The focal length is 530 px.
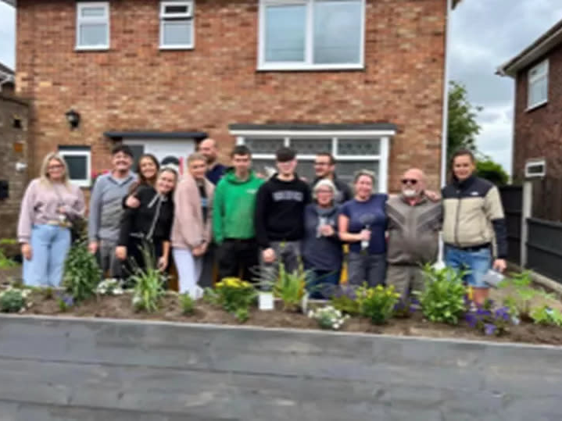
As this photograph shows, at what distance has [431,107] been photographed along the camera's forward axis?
29.0ft

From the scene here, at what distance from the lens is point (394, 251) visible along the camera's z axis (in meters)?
3.97

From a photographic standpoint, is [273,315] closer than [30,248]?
Yes

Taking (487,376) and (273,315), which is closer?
(487,376)

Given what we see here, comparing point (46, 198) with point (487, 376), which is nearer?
point (487, 376)

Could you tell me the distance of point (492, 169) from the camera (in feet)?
61.4

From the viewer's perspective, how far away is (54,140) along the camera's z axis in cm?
972

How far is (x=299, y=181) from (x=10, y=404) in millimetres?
2495

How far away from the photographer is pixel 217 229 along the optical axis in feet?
13.8

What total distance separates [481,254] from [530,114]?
12547 mm

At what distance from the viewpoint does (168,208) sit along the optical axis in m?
4.24

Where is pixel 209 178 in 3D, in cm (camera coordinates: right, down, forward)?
(-66, -30, 485)

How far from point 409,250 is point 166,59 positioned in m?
6.95

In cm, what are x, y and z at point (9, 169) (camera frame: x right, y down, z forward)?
(-479, -73, 923)

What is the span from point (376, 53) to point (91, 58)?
512 cm

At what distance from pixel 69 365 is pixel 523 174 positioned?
15439 mm

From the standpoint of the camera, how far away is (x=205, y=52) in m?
9.35

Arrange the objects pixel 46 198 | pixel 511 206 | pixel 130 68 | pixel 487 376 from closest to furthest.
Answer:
pixel 487 376
pixel 46 198
pixel 130 68
pixel 511 206

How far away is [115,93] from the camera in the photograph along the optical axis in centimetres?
955

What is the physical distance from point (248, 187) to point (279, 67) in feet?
18.2

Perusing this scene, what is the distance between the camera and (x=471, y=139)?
69.8 ft

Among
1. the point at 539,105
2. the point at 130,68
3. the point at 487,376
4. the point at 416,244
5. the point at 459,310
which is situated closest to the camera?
the point at 487,376

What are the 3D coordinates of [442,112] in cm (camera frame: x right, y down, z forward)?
(267, -162, 883)
